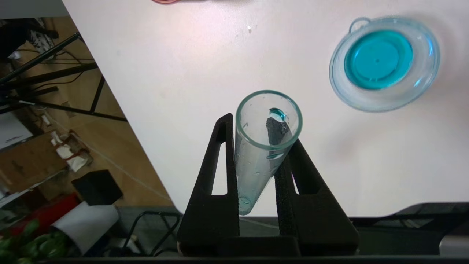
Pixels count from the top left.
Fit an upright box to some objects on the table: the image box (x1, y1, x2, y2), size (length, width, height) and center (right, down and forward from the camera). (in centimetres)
1. clear plastic bowl: [329, 17, 440, 112], [9.4, 8.8, 2.8], [15.2, -6.9, 24.3] cm

